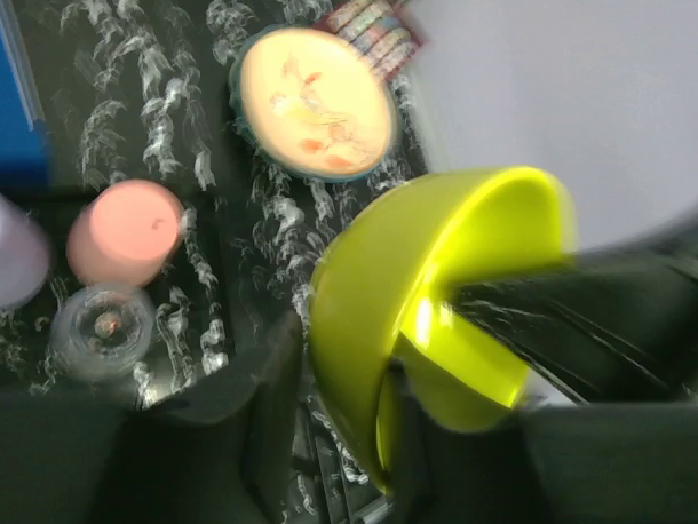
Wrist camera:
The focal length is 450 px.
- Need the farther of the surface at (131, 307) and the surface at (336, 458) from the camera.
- I think the surface at (336, 458).
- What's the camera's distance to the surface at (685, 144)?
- The camera is 20.0 inches from the surface at (685, 144).
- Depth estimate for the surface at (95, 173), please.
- The depth is 18.2 inches.
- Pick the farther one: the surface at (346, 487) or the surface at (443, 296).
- The surface at (346, 487) is farther.
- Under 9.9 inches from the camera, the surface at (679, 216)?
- nope
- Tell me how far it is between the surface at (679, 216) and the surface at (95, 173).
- Roughly 26.1 inches in a straight line.
